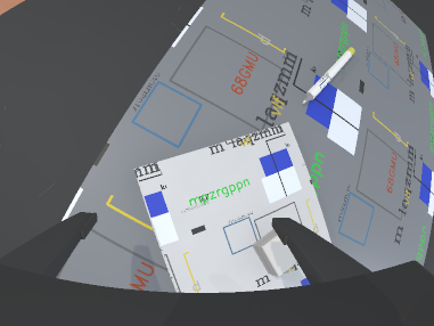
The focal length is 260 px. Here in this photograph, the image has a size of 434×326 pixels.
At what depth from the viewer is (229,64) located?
0.235 meters

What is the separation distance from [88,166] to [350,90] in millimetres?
286

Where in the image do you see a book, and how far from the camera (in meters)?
(229, 210), 0.195 meters

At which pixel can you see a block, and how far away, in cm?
[274, 254], 17.9 cm

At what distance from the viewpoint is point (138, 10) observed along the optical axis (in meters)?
0.222

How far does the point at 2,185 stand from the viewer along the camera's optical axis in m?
0.158

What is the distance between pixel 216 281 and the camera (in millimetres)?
182

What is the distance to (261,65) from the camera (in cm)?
24.5

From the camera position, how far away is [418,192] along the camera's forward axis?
28.4 cm

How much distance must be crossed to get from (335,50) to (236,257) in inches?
10.42

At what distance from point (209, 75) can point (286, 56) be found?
0.094 meters

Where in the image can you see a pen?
[328, 75]

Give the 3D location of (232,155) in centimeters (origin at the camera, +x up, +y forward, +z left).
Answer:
(0.6, 20.5, -1.2)

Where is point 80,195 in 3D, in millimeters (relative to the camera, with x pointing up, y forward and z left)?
(-26, 176, 100)

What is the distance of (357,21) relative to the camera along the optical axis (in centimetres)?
32.2

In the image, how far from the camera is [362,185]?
9.95 inches
